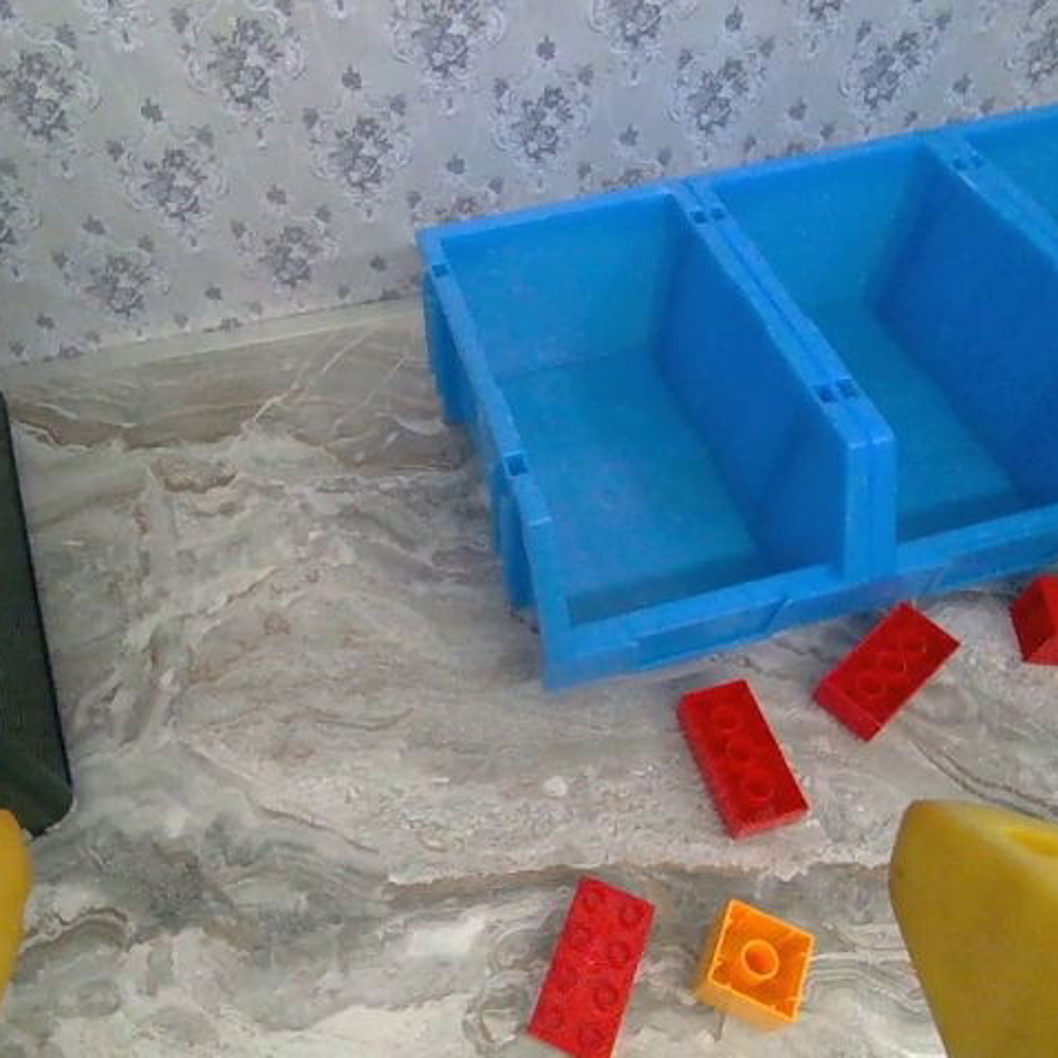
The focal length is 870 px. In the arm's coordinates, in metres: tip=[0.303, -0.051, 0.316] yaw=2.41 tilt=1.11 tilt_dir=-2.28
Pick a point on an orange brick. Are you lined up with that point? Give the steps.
Orange brick: at (759, 964)
Where the gripper would land if it went straight down: below the picture
Error right in the picture ~ 0.101 m
Error up in the picture ~ 0.040 m
Picture right, in the arm's axes = (cos(yaw), sin(yaw)) = (cos(2.41), sin(2.41)) = (-0.744, 0.668)
Picture up, in the arm's axes = (-sin(yaw), cos(yaw)) = (-0.668, -0.744)
Move = error right * picture right + error up * picture up = 0.101 * (-0.744, 0.668) + 0.040 * (-0.668, -0.744) = (-0.102, 0.038) m
Target = tip + move = (0.303, -0.051) + (-0.102, 0.038) = (0.201, -0.013) m
Distance to move = sqrt((-0.102)**2 + 0.038**2) = 0.109 m
Lined up (within 0.02 m)? 0.109 >= 0.02, so no
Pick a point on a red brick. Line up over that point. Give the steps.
Red brick: at (591, 968)
Where the gripper would land if it went straight down: below the picture
Error right in the picture ~ 0.039 m
Error up in the picture ~ 0.042 m
Picture right, in the arm's axes = (cos(yaw), sin(yaw)) = (cos(2.41), sin(2.41)) = (-0.744, 0.668)
Picture up, in the arm's axes = (-sin(yaw), cos(yaw)) = (-0.668, -0.744)
Move = error right * picture right + error up * picture up = 0.039 * (-0.744, 0.668) + 0.042 * (-0.668, -0.744) = (-0.057, -0.005) m
Target = tip + move = (0.303, -0.051) + (-0.057, -0.005) = (0.246, -0.056) m
Distance to move = sqrt((-0.057)**2 + (-0.005)**2) = 0.057 m
Already lined up (within 0.02 m)? 0.057 >= 0.02, so no
